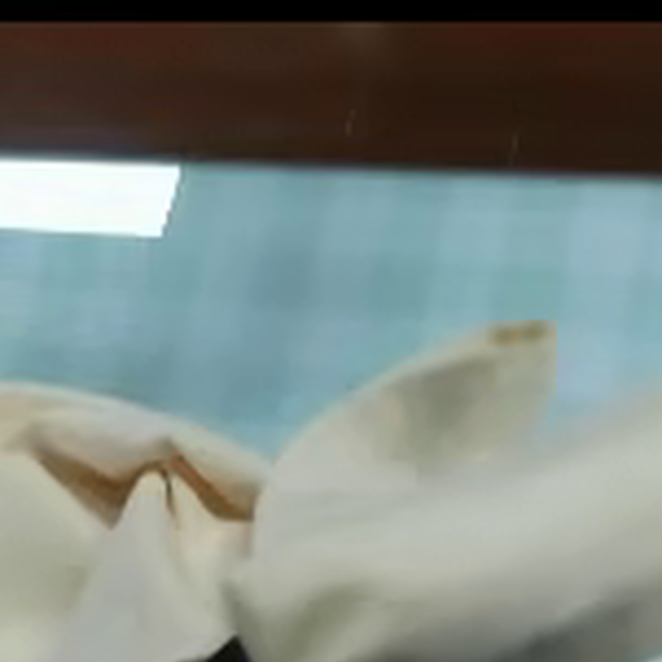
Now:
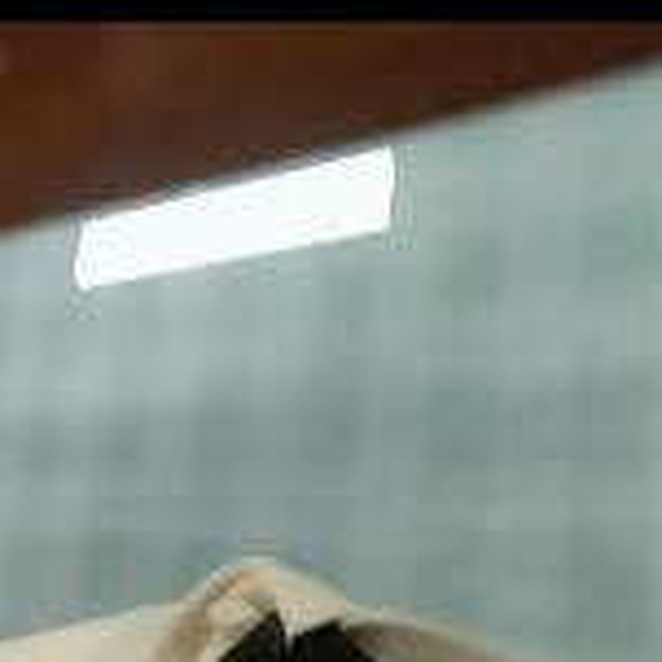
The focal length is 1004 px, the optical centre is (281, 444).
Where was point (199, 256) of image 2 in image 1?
[139, 198]
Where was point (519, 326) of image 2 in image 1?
[439, 309]
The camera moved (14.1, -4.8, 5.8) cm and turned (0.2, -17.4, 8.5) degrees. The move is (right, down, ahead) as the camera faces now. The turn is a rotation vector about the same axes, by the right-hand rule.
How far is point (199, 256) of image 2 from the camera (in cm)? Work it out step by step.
Same point in image 1: (139, 198)
Lens distortion: small
Without the rotation = (139, 198) rotated by (-0.2, 17.4, -8.5) degrees = (410, 203)
Parallax in x = 410 - 199 = 211 px
Pixels from centre = 410 - 281 = 129 px
Depth = (focal length * move right - pixels from centre * move ahead) / parallax = (1004 * 14.1 - 129 * 5.8) / 211 = (14156.4 - 748.2) / 211 = 13408.2 / 211 = 63.5 cm
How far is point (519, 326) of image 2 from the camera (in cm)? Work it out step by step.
Same point in image 1: (439, 309)
Lens distortion: small
Without the rotation = (439, 309) rotated by (-0.2, 17.4, -8.5) degrees = (752, 251)
Parallax in x = 752 - 519 = 233 px
Pixels from centre = 752 - 281 = 471 px
Depth = (focal length * move right - pixels from centre * move ahead) / parallax = (1004 * 14.1 - 471 * 5.8) / 233 = (14156.4 - 2731.8) / 233 = 11424.6 / 233 = 49.0 cm
